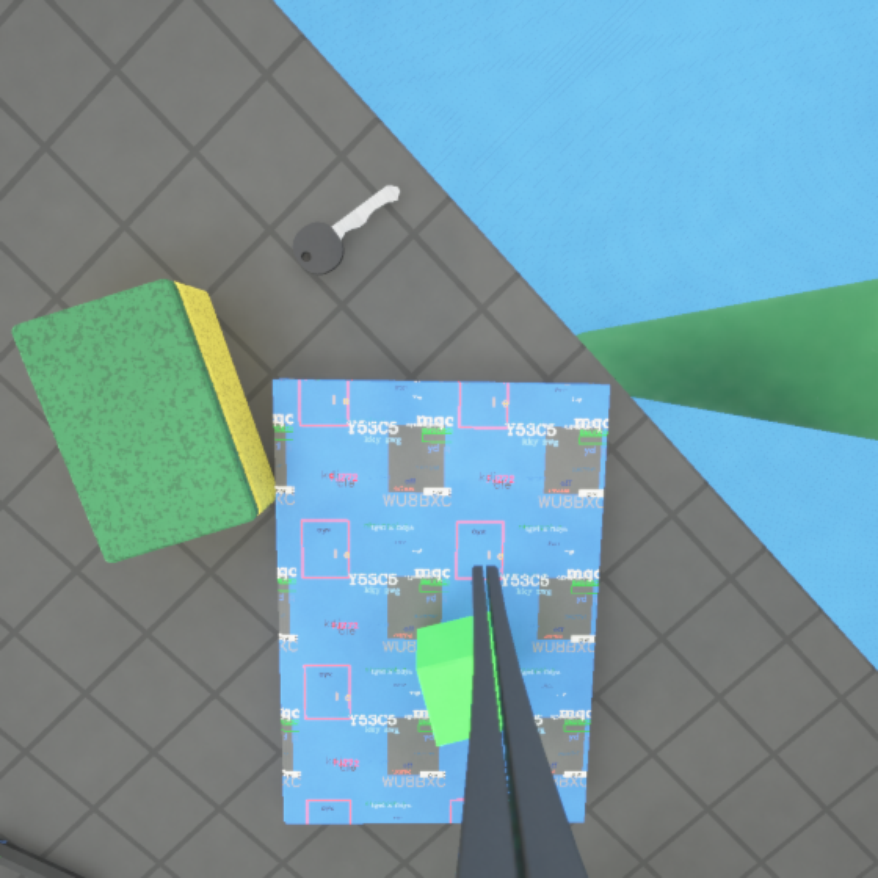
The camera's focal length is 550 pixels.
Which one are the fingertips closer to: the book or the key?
The book.
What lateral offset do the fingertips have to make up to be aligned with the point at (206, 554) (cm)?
Left by 11cm.
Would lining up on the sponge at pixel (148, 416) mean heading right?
No.
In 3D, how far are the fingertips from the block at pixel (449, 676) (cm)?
8cm.
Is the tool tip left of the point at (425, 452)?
No.
